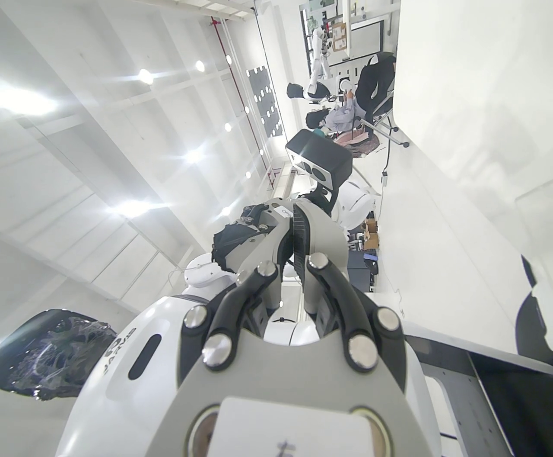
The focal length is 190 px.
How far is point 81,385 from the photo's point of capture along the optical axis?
16.77 inches

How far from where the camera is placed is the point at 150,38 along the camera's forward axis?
3811 mm

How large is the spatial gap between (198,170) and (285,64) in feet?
12.848

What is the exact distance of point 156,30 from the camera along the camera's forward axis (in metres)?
3.886

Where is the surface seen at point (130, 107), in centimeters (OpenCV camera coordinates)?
(-292.3, -190.2, 347.0)

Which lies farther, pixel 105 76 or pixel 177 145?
pixel 177 145

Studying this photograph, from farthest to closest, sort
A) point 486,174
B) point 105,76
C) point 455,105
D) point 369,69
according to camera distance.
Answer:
1. point 105,76
2. point 369,69
3. point 455,105
4. point 486,174

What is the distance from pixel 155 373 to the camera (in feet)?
1.092

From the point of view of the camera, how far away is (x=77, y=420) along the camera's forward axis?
0.302 m

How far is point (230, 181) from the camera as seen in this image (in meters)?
5.676

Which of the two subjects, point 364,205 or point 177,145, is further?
point 177,145

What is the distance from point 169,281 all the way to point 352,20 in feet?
17.395

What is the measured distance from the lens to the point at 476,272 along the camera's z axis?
124.5 cm

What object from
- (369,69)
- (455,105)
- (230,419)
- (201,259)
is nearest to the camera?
(230,419)

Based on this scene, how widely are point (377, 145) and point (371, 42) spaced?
1.641 meters

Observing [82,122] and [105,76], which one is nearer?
[82,122]

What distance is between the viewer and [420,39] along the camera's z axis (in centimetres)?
32.2

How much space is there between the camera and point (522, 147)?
15.9 cm

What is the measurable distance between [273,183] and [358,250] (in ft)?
13.049

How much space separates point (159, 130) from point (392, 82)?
4243 mm

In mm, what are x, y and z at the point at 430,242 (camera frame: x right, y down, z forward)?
(1343, 275, 1871)

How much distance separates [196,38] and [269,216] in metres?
6.697

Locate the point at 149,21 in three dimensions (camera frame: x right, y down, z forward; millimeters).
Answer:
(-2813, -3760, 3770)
